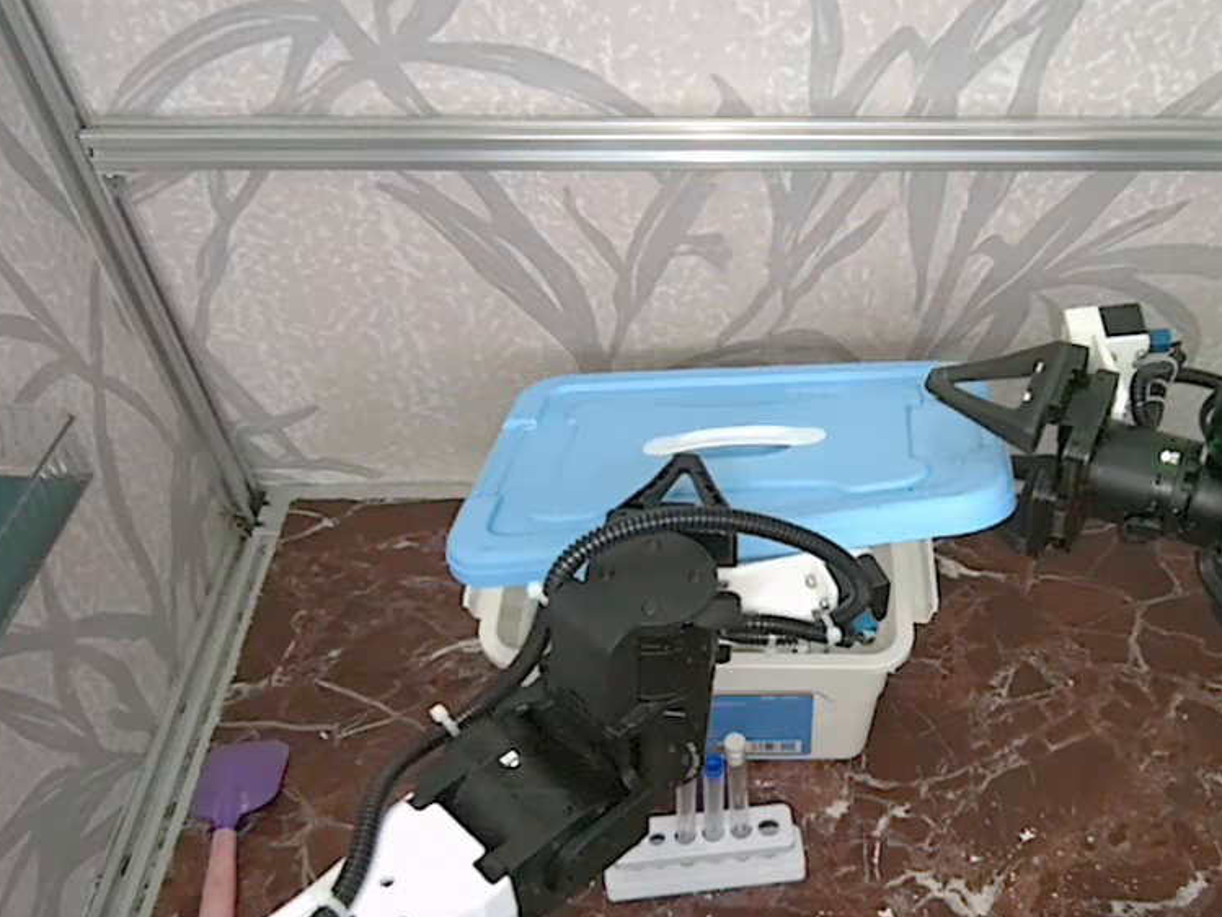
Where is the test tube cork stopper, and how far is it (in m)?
(734, 741), 0.862 m
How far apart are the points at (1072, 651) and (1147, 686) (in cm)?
7.5
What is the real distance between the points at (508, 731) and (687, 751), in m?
0.083
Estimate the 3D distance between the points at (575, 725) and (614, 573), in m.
0.074
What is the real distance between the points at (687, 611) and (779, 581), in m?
0.123
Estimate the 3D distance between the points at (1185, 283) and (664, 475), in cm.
65.9
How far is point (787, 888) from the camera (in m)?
0.962
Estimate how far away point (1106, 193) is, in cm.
104.5
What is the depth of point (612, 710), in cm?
51.9
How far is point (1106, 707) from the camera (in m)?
1.081
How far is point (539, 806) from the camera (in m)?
0.515
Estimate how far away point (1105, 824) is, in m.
1.005
